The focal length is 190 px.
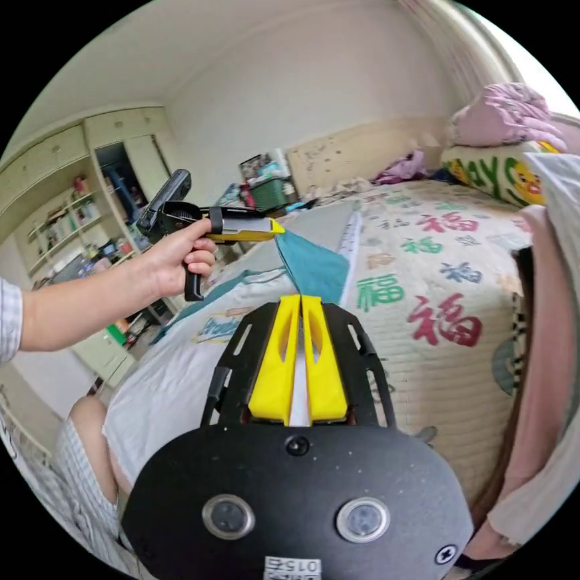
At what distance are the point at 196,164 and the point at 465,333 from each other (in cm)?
367.3

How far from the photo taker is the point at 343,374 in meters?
0.068

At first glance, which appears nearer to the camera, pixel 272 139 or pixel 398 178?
pixel 398 178

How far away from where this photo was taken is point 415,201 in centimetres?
89.0

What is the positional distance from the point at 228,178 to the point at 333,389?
126.83 inches

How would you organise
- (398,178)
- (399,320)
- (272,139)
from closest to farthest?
1. (399,320)
2. (398,178)
3. (272,139)

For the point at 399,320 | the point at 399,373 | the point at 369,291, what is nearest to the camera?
the point at 399,373

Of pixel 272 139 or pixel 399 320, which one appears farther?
pixel 272 139

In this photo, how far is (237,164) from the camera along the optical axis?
241.1 cm

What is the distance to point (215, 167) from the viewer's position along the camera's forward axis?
8.269ft

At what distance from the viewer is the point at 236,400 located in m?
0.060

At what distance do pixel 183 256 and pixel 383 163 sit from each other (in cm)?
236.7

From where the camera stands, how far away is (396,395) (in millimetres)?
206

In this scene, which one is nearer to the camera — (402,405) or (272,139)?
(402,405)

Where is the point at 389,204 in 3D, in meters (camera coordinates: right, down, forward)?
(0.604, -0.543, 1.008)

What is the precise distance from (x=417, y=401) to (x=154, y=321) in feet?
10.164

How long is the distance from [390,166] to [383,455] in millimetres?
2371

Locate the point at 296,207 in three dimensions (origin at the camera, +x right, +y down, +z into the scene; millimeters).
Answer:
(59, -832, 1810)

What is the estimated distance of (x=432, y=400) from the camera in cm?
17.7

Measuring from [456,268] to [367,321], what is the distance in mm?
268

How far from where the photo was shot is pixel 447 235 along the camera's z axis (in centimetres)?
47.0

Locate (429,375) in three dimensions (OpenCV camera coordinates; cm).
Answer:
(19.8, 12.0, 20.5)

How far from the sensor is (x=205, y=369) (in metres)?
0.376
